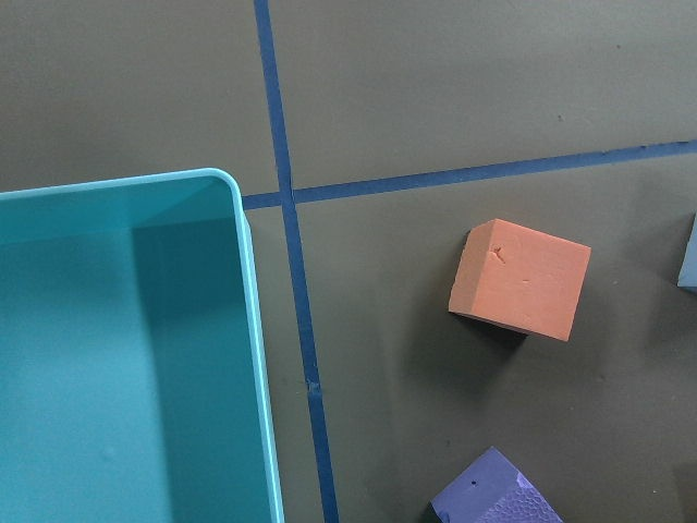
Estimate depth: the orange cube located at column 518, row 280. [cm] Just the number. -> 30.9
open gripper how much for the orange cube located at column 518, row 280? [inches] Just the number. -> 3.1
